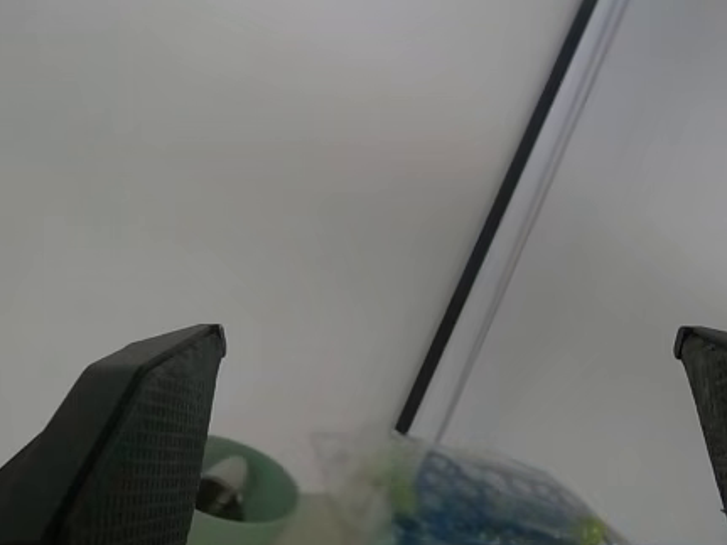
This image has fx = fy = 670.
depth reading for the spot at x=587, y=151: 86.4 centimetres
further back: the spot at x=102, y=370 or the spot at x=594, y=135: The spot at x=594, y=135
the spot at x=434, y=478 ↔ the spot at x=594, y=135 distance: 49.1 centimetres
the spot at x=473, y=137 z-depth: 79.8 centimetres
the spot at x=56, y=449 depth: 6.5 centimetres
